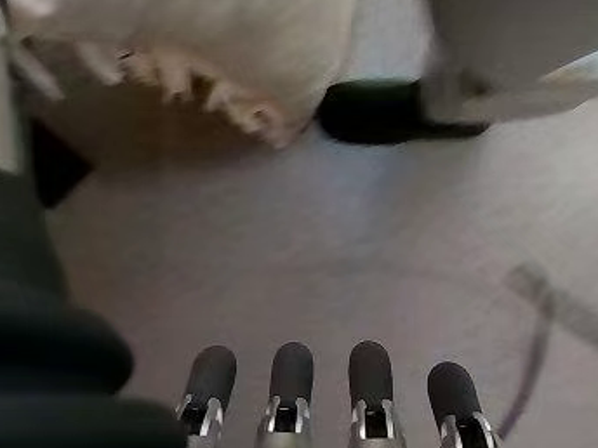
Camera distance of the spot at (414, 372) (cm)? 54.1 centimeters
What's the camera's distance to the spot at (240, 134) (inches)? 22.2 inches
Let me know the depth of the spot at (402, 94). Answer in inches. 21.6 inches
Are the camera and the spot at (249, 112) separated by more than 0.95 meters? Nope
